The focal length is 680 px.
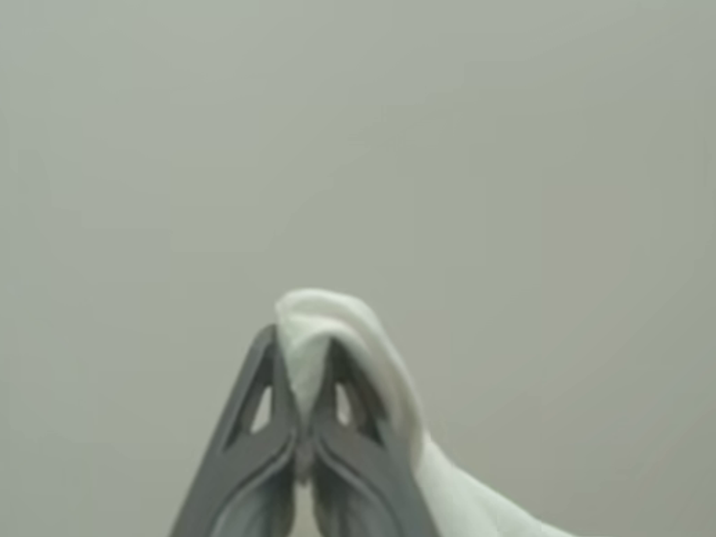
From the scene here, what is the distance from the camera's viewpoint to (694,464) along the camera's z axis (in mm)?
664

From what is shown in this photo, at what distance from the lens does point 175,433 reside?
1.769ft

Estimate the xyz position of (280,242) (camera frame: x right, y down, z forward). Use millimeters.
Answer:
(-70, -23, 594)

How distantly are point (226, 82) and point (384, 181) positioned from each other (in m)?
0.17

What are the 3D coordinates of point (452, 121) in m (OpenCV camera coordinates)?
(0.086, -0.139, 0.660)

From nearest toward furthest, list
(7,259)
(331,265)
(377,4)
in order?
(7,259), (331,265), (377,4)

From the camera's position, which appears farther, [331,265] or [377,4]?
[377,4]

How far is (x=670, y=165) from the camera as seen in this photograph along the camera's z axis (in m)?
0.71

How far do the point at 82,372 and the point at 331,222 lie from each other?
25.2 cm

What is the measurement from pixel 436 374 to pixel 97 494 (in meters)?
0.31

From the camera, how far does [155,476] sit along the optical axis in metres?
0.53

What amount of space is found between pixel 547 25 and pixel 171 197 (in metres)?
0.41

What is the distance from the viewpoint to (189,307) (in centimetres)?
56.0

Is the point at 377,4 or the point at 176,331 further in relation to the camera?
the point at 377,4

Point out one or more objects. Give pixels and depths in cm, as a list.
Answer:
- pale partition wall [277,126]: 61.7 cm

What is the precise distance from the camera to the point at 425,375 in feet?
1.98

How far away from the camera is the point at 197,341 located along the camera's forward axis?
0.56 m

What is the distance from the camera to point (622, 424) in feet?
2.13
